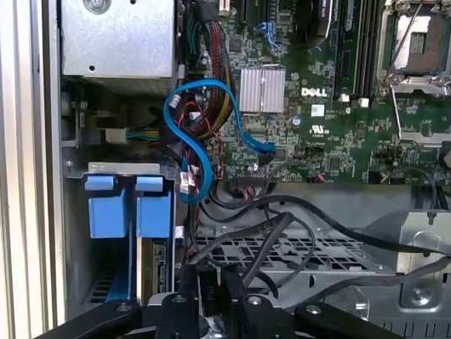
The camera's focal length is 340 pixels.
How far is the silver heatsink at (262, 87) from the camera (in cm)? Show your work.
Physical size ≈ 4.5 cm
Opposite edges: (262, 66), (262, 112)
Size in pixels = 112 - 66 = 46 px
Distance = focal length · physical size / size in pixels = 340 · 4.5 / 46 = 33.3 cm
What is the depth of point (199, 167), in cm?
29.2
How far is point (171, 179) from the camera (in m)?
0.21
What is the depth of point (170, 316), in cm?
9.9
